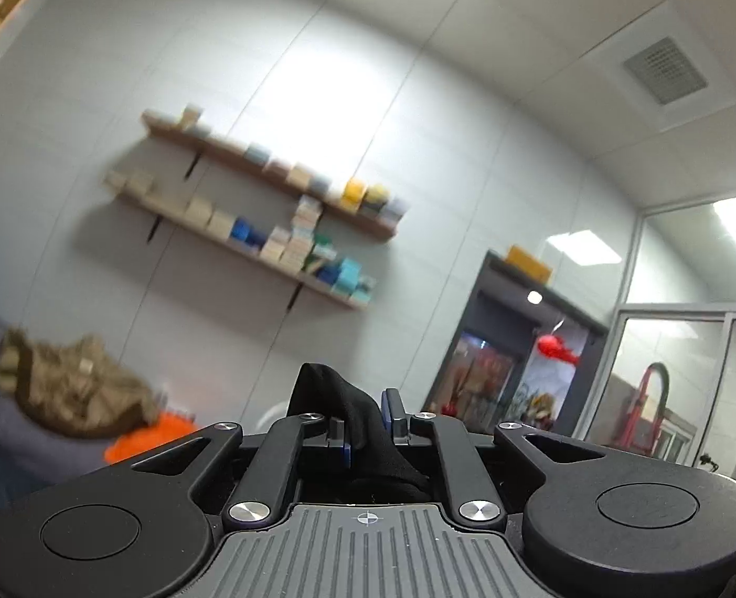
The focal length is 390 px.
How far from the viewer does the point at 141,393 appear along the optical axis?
1.181 meters

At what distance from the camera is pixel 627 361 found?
1.974 m

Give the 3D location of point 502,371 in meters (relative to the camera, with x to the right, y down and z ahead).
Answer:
(0.689, 0.372, 1.900)

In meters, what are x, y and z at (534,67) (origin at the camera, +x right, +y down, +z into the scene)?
(0.847, -1.166, 1.591)

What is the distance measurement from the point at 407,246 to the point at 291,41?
118.8 cm

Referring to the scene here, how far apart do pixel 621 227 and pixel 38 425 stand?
3.030 metres

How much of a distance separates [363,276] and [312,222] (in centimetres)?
29.5

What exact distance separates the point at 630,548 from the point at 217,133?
1810mm

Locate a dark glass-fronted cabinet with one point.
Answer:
(517, 356)

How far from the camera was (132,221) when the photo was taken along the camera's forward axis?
1.429 m

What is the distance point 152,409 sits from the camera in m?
1.185

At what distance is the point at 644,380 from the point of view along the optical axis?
6.243 feet

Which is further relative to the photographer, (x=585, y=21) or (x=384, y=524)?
(x=585, y=21)

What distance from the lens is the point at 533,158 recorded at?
1.915 meters

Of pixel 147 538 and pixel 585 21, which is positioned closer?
pixel 147 538

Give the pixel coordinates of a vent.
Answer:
(664, 70)

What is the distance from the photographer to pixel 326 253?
1496 mm

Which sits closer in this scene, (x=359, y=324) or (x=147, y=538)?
(x=147, y=538)

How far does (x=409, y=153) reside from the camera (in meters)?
1.732
